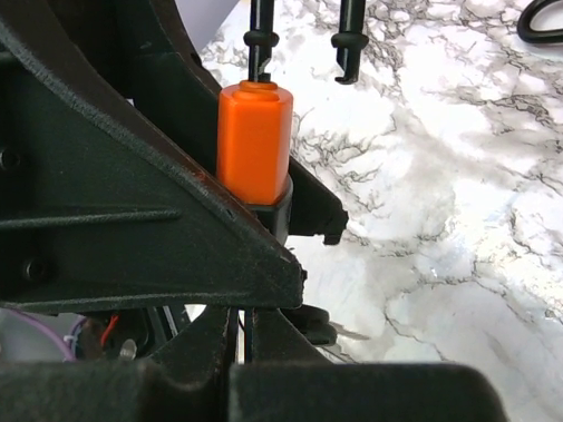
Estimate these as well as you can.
The range from the camera to the spot at [352, 51] is 121 mm.
Comparing the spot at [515, 283] and the spot at [251, 292], the more distant object is the spot at [515, 283].
The direct distance between the spot at [222, 280] and the spot at [352, 51] works out to 70 mm.
The image puts the spot at [252, 129] at a depth of 109 mm.
